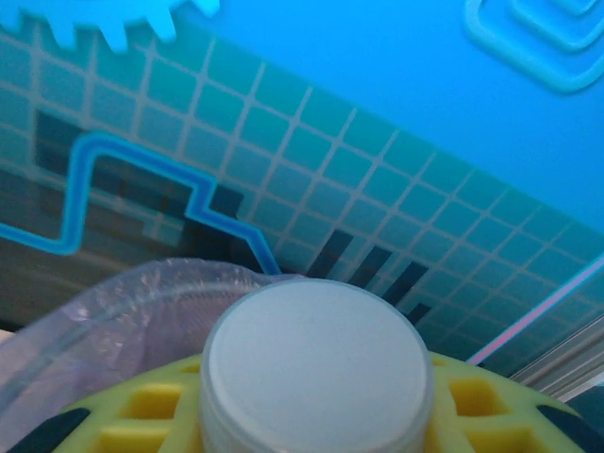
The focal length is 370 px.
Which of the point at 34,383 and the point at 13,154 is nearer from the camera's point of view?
the point at 34,383

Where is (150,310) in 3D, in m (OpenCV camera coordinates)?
(-0.088, 0.046, 0.211)

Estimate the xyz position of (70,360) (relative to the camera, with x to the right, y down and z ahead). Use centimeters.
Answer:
(-10.6, 5.9, 16.6)

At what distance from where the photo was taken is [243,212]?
13.25 inches

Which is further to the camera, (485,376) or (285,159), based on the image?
(285,159)

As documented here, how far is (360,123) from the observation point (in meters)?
0.285

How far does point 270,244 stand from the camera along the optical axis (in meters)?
0.357

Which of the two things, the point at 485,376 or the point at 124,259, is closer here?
the point at 485,376

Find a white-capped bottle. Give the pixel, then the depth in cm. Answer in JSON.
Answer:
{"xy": [316, 369], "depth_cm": 6.1}

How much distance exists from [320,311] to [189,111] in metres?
0.255

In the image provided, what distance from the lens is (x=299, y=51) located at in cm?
25.7

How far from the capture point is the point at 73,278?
0.387 m

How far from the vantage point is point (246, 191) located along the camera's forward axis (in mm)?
323

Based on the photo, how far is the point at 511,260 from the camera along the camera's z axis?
35.7 centimetres

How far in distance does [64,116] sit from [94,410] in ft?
0.978

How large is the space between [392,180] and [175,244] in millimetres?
213

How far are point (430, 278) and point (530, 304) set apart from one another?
0.383 feet

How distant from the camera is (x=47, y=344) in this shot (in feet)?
0.532
